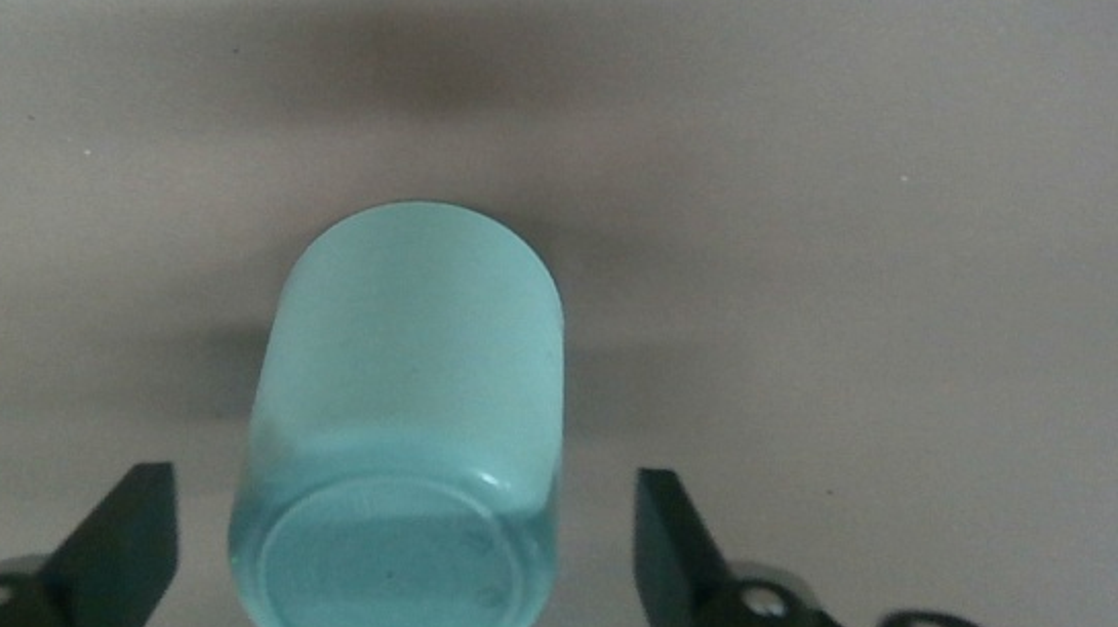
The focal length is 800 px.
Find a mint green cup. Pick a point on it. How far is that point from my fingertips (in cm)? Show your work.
Where the fingertips would meet: at (414, 488), depth ≈ 16.4 cm
Mint green cup: at (394, 523), depth ≈ 12.6 cm
Forward = object depth - fingertip depth = 12.6 - 16.4 = -3.8 cm
Right of the fingertips ≈ -0.1 cm
Down from the fingertips ≈ -0.8 cm
Total distance = sqrt(forward^2 + right^2 + down^2) = sqrt((-3.8)^2 + (-0.1)^2 + (-0.8)^2) = 3.9 cm
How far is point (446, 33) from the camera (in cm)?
18.3
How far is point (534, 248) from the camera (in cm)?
20.1
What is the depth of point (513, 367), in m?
0.151
